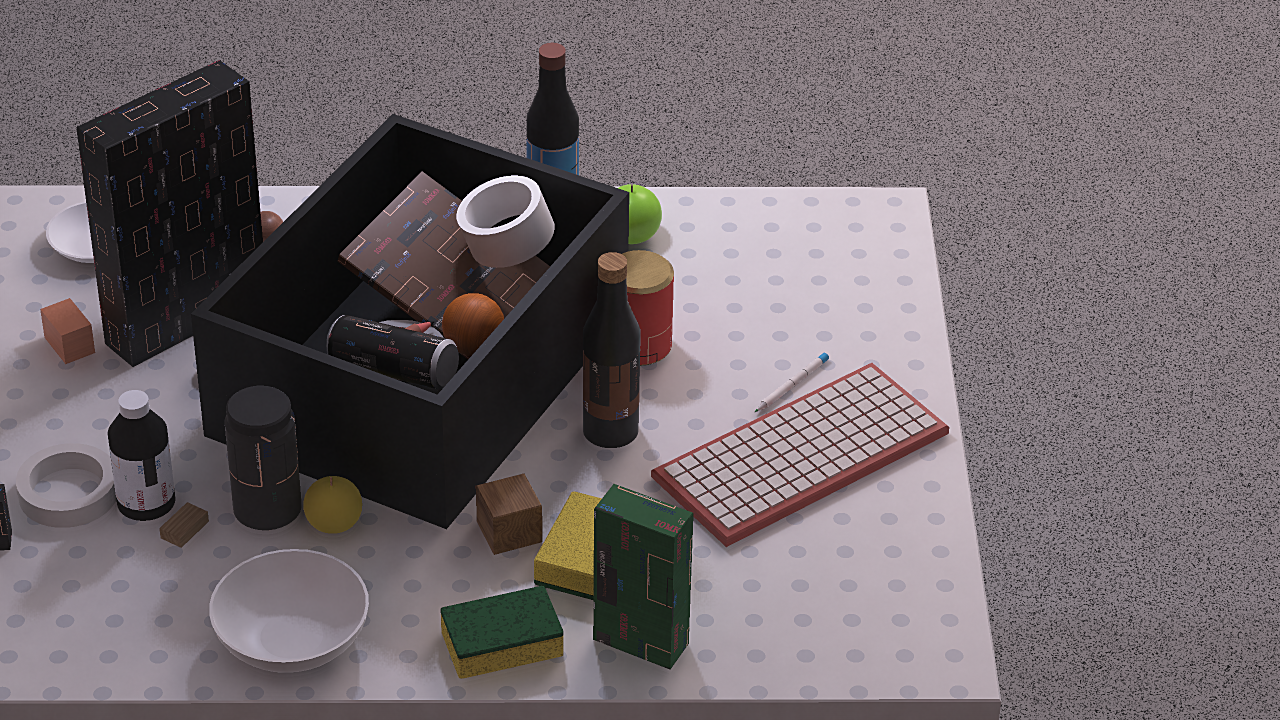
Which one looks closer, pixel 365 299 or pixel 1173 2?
pixel 365 299

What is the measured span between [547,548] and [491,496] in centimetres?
8.3

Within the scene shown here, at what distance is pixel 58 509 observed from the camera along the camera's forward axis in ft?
10.106

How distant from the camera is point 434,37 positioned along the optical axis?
5.037 m

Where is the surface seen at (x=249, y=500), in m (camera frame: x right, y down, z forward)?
(-0.398, 0.143, 3.063)

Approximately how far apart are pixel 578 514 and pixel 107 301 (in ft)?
1.942

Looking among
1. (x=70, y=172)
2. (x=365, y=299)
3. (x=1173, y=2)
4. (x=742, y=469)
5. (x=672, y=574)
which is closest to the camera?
(x=672, y=574)

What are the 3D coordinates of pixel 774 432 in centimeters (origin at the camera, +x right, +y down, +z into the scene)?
(14.3, 7.7, 319.7)

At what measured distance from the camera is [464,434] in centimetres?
306.4

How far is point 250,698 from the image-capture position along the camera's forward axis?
2.917 metres

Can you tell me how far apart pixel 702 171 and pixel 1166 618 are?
1.154 metres

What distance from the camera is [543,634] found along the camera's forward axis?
2.940 m

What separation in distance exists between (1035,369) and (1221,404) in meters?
0.273

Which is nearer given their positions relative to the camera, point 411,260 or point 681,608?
point 681,608

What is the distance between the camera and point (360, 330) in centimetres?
310.6

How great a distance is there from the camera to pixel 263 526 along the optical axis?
3084 mm

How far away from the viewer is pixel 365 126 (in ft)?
15.888
